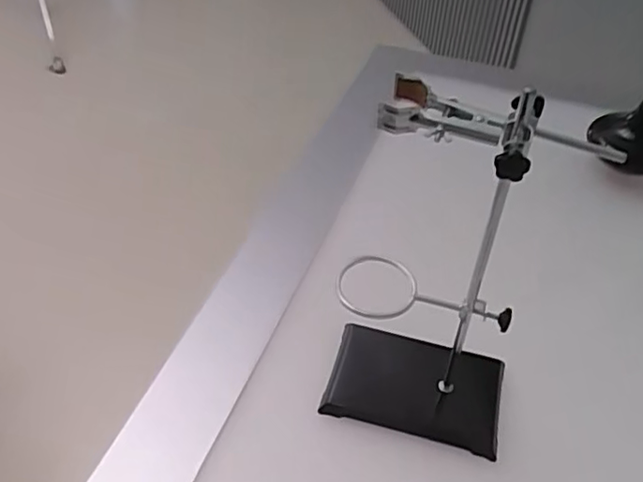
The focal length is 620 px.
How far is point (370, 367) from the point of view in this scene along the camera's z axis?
73.6 cm

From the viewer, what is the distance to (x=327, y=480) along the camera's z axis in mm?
657

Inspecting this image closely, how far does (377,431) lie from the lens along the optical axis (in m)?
0.67

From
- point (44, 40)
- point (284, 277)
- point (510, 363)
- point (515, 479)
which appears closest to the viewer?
point (515, 479)

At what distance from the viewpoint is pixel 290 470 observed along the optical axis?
2.176 feet

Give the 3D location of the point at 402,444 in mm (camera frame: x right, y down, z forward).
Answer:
(87, 217, 666)

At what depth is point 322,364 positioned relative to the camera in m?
0.72

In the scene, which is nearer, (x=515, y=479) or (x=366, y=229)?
(x=515, y=479)

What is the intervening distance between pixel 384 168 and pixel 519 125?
43.8 cm

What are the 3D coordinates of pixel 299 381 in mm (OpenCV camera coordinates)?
(-25, 160, 714)

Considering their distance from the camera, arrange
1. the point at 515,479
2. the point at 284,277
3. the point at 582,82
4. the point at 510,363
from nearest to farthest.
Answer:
1. the point at 515,479
2. the point at 510,363
3. the point at 284,277
4. the point at 582,82

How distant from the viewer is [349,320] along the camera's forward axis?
75.7 centimetres

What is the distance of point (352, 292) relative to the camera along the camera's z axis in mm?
659

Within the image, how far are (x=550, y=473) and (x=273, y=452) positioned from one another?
30.7 cm

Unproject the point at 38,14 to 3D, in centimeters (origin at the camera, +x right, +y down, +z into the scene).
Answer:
(-116.8, -93.6, 257.7)

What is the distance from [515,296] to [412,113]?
393mm

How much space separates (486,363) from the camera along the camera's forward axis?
724 millimetres

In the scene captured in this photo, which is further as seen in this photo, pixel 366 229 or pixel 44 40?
pixel 44 40

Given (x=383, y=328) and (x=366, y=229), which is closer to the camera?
(x=383, y=328)

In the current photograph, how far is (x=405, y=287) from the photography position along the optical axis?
0.65m

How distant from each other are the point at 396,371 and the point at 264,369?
0.507 feet

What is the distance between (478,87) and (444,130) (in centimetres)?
85.6

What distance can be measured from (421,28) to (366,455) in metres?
0.97
